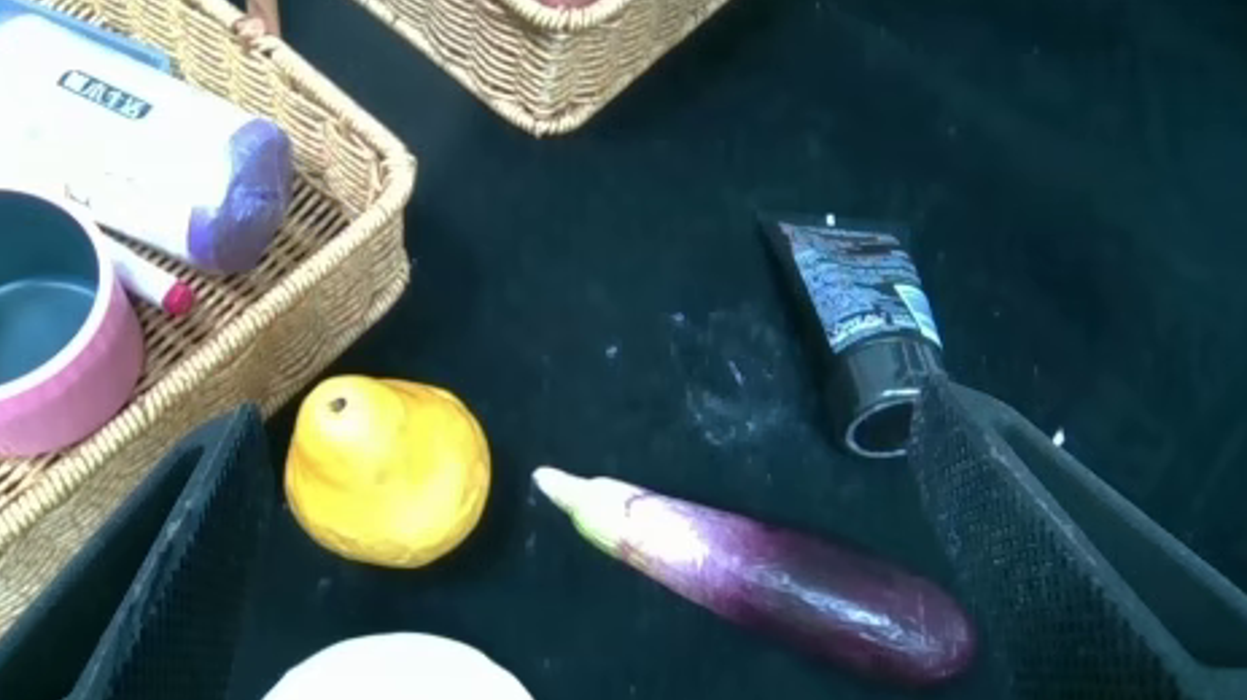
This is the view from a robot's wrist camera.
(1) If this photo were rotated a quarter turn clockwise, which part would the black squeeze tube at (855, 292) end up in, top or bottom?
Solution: bottom
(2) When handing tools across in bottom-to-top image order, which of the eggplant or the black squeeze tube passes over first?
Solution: the eggplant
